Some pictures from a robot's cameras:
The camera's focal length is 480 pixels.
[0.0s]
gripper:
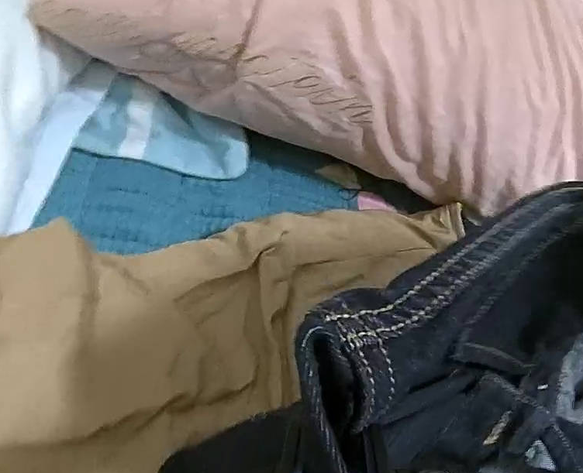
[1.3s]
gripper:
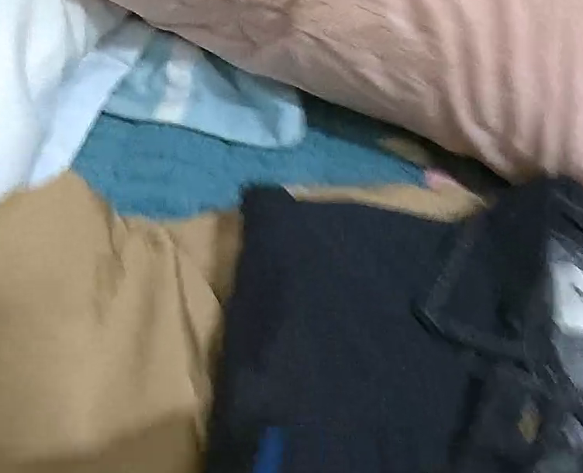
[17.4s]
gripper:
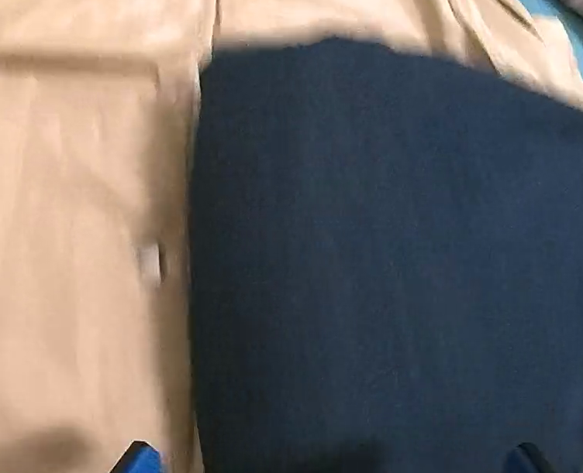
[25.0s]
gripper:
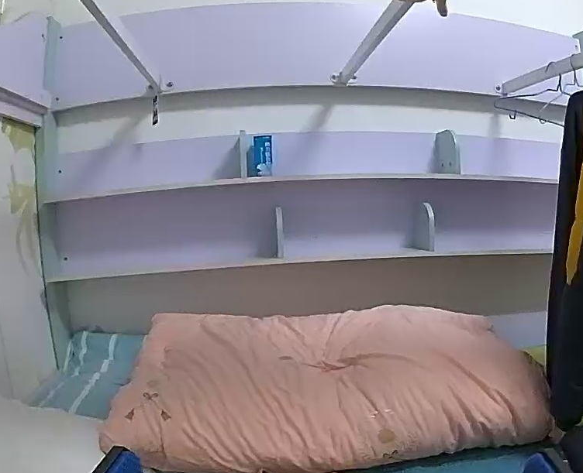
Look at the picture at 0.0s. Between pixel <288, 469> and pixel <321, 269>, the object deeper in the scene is pixel <321, 269>.
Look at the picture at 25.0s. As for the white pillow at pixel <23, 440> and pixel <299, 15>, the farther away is pixel <299, 15>.
